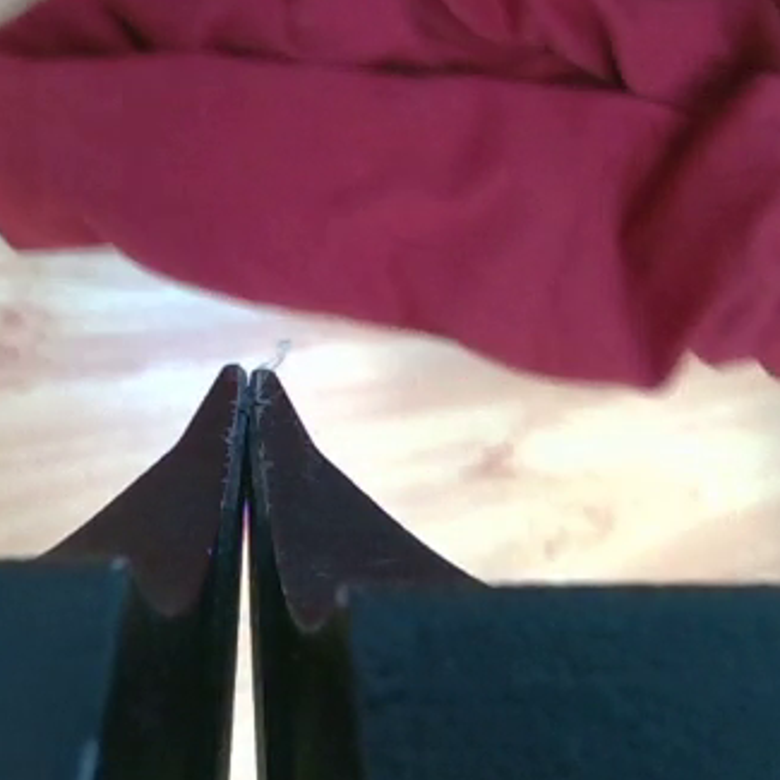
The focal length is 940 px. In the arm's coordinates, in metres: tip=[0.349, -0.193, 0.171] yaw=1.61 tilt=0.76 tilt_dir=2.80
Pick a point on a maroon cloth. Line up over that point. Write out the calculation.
Maroon cloth: pixel (565, 39)
Spot straight below the gripper: (88, 253)
Error right in the image ≈ 0.161 m
Error up in the image ≈ 0.069 m
Image right, in the arm's axes = (cos(yaw), sin(yaw)) = (cos(1.61), sin(1.61)) = (-0.039, 0.999)
Image up, in the arm's axes = (-sin(yaw), cos(yaw)) = (-0.999, -0.039)
Move = error right × image right + error up × image up = 0.161 × (-0.039, 0.999) + 0.069 × (-0.999, -0.039) = (-0.075, 0.158) m
Target = tip + move = (0.349, -0.193) + (-0.075, 0.158) = (0.274, -0.035) m
Distance to move = √((-0.075)² + 0.158²) = 0.175 m
Already lined up (within 0.02 m)? 0.175 ≥ 0.02, so no
